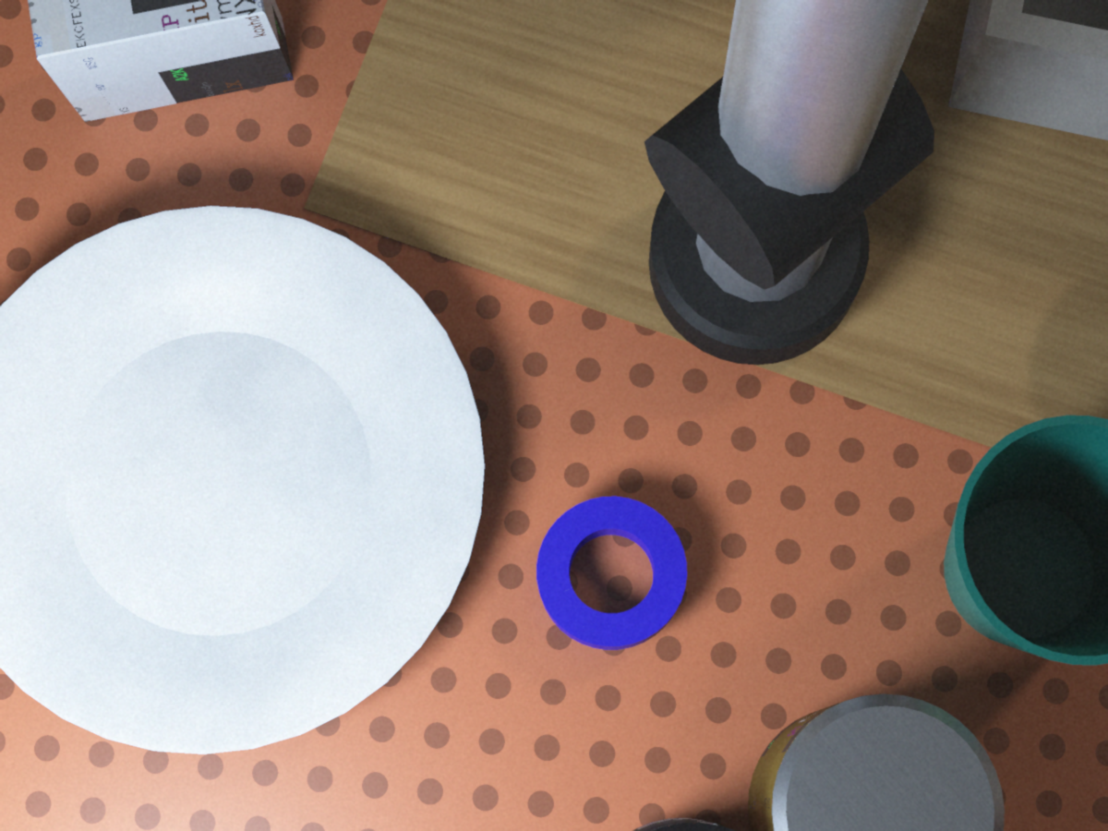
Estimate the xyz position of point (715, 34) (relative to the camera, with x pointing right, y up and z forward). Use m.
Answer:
(0.065, 0.154, 0.781)

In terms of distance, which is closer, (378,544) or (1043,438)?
(1043,438)

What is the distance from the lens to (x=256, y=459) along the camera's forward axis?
74.9cm

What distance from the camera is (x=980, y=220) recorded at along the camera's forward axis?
0.764 meters

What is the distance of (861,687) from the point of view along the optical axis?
0.731m

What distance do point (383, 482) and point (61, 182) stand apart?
181 mm

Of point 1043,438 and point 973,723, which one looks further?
point 973,723

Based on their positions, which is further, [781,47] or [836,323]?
[836,323]

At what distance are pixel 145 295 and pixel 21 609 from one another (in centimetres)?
12.9

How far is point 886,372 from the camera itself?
75.3cm

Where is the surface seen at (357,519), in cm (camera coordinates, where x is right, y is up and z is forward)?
(-7.5, -4.0, 74.3)

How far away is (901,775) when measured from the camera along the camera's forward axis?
0.617 meters

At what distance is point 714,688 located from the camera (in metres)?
0.732

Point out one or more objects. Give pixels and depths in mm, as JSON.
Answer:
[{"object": "cup", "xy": [1037, 541], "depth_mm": 736}]

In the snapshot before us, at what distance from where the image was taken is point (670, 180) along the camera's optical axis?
630mm

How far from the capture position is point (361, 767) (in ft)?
2.393

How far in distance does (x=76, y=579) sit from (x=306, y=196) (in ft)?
0.574

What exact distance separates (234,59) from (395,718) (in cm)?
26.1
